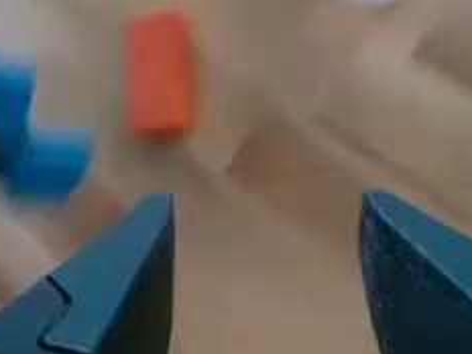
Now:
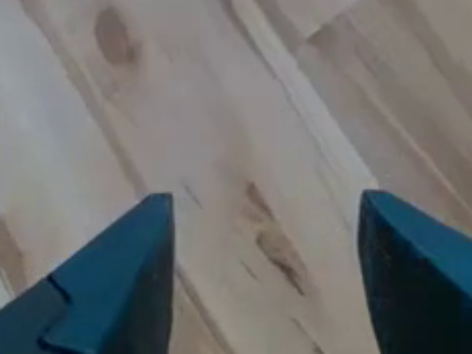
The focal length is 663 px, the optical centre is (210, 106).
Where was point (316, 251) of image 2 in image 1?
out of view
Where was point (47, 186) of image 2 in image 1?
out of view
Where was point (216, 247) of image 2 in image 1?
out of view
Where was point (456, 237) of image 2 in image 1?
on the gripper
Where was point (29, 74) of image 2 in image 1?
out of view
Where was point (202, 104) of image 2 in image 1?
out of view
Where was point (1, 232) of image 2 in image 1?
out of view
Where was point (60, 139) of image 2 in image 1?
out of view
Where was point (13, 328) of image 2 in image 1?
on the gripper
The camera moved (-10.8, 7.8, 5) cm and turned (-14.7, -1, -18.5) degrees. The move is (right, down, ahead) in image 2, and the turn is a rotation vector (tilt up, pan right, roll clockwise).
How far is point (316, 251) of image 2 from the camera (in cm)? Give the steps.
In image 1: out of view, so can't triangulate
Estimated depth ≈ 27.1 cm
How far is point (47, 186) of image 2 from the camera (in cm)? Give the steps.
In image 1: out of view, so can't triangulate
Estimated depth ≈ 32.2 cm
